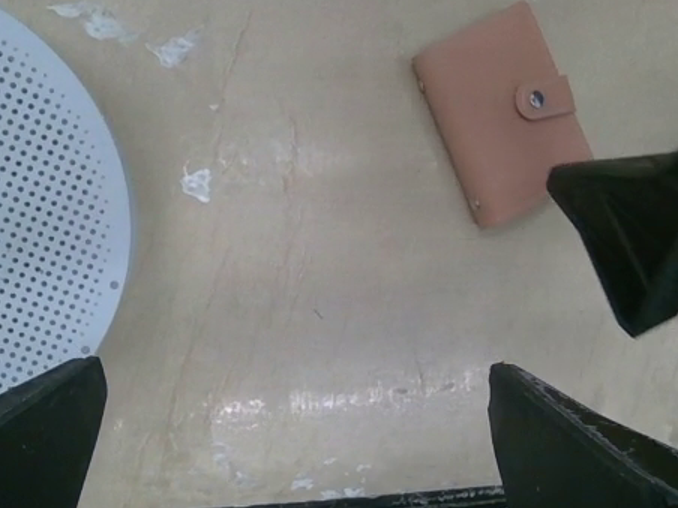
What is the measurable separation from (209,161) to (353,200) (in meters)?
0.081

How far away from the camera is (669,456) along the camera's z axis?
0.091 meters

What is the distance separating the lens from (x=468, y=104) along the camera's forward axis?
35.4 centimetres

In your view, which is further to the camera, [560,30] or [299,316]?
[560,30]

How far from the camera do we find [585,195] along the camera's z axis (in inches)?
9.88

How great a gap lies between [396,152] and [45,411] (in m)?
0.280

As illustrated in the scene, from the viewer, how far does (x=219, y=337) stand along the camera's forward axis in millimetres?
348

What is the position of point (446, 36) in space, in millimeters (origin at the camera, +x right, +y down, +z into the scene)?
(61, -123, 369)

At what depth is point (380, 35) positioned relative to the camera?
359mm

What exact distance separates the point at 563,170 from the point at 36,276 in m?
0.219

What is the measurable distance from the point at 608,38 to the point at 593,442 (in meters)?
0.364

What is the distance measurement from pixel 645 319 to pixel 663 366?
9.30 inches

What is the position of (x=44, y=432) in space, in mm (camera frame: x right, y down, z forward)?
(-53, 32, 113)

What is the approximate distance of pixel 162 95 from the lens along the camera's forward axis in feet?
1.086

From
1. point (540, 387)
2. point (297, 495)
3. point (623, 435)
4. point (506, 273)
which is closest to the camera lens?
point (623, 435)

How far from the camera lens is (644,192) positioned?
0.726 ft

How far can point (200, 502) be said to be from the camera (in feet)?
1.154

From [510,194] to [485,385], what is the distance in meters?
0.117

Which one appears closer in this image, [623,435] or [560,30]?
[623,435]

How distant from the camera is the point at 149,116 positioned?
0.330 meters

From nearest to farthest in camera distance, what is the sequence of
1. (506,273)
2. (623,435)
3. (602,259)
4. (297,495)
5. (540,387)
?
(623,435), (540,387), (602,259), (297,495), (506,273)

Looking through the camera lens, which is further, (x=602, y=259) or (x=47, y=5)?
(x=47, y=5)

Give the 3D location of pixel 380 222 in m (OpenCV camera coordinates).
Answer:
(0.023, -0.018, 0.367)
